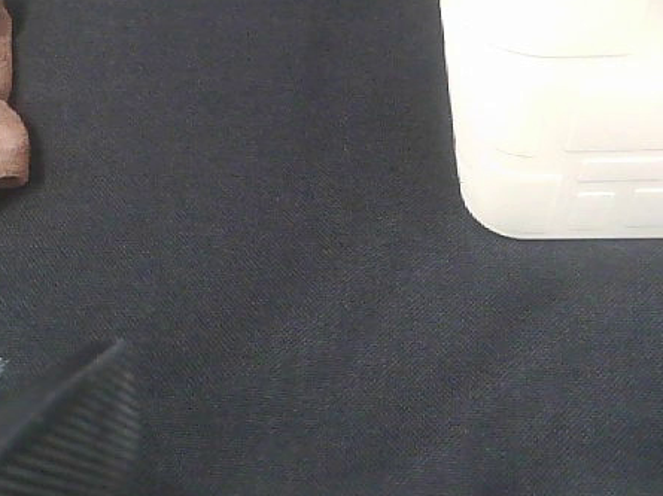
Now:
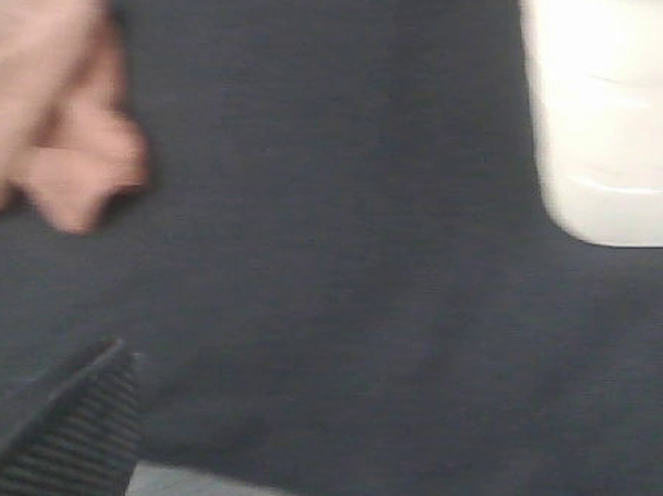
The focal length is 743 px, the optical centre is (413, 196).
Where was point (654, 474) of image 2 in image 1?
[560, 469]
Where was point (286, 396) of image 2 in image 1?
[176, 397]
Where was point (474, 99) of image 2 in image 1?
[387, 94]
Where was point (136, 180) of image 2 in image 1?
[15, 172]
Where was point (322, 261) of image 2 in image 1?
[222, 255]
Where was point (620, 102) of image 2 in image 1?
[525, 75]
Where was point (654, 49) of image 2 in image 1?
[557, 16]
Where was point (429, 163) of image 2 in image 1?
[339, 157]
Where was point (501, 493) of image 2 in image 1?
[403, 494]
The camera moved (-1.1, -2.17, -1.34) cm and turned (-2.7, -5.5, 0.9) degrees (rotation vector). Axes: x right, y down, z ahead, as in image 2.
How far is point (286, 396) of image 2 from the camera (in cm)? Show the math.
Match in image 1: (176, 397)
Lens distortion: small
With the camera's turn undone = (176, 397) rotated by (2.7, 5.5, -0.9) degrees = (257, 358)
Parallax in y = 358 − 396 = -38 px
Pixels from centre = 358 − 196 = 162 px
Depth = (focal length × move down − pixels from centre × move ahead) ÷ parallax = (743 × (-2.17) − 162 × (-1.34)) ÷ (-38) = (-1612.31 − (-217.08)) ÷ (-38) = -1395.23 ÷ (-38) = 36.7 cm
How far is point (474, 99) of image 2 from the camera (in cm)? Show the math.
Match in image 1: (387, 94)
Lens distortion: small
With the camera's turn undone = (387, 94) rotated by (2.7, 5.5, -0.9) degrees = (457, 58)
Parallax in y = 58 − 99 = -41 px
Pixels from centre = 58 − 196 = -138 px
Depth = (focal length × move down − pixels from centre × move ahead) ÷ parallax = (743 × (-2.17) − (-138) × (-1.34)) ÷ (-41) = (-1612.31 − 184.92) ÷ (-41) = -1797.23 ÷ (-41) = 43.8 cm
